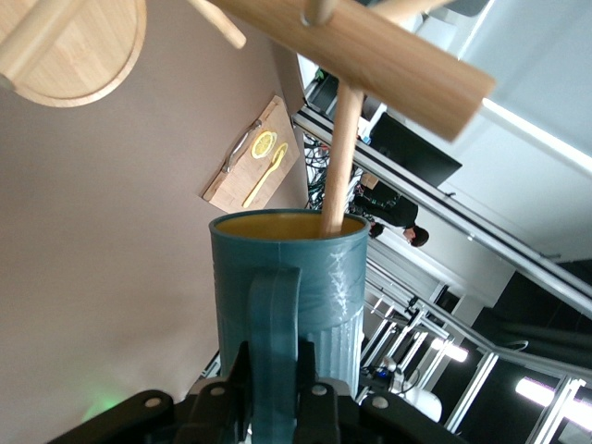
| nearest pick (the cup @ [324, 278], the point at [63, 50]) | the cup @ [324, 278] |
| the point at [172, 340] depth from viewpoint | 105.5 cm |
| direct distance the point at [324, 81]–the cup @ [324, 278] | 74.3 cm |
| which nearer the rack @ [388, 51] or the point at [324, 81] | the rack @ [388, 51] |
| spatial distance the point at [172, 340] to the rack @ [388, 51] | 109.7 cm |
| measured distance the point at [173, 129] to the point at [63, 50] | 19.1 cm |
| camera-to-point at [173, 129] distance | 46.8 cm |
